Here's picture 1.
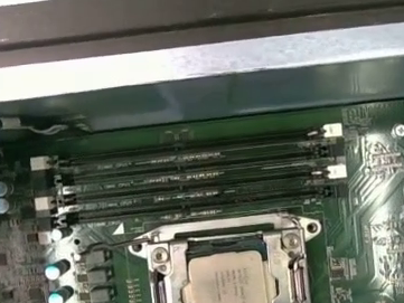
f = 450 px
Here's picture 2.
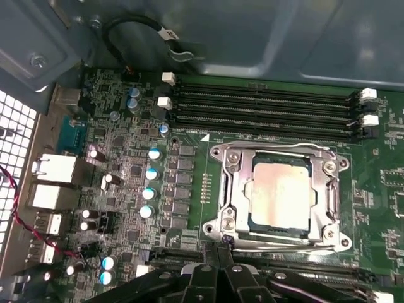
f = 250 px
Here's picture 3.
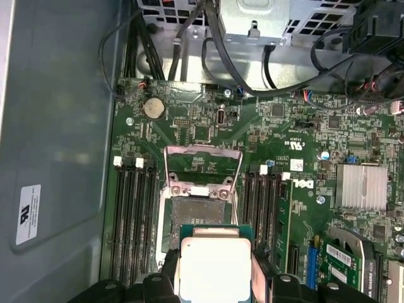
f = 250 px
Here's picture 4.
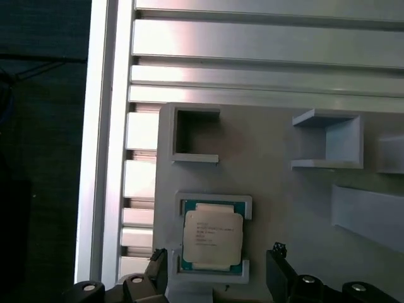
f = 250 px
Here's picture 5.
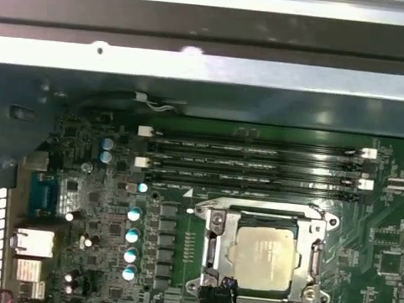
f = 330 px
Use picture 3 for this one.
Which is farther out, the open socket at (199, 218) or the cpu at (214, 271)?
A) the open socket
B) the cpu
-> A
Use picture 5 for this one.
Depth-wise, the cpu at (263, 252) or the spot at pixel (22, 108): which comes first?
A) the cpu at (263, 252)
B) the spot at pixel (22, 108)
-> B
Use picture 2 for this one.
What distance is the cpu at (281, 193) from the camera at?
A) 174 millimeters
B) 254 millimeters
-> A
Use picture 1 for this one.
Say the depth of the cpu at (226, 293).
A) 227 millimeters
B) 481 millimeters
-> A
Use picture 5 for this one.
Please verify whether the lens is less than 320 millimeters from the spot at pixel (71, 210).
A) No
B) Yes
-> B
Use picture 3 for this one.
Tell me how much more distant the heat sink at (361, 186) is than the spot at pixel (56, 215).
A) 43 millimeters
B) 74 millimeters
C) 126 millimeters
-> B
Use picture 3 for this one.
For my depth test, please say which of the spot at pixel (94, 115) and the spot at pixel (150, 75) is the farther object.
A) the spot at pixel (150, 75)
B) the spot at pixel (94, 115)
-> A
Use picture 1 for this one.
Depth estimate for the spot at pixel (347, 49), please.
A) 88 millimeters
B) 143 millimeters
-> A
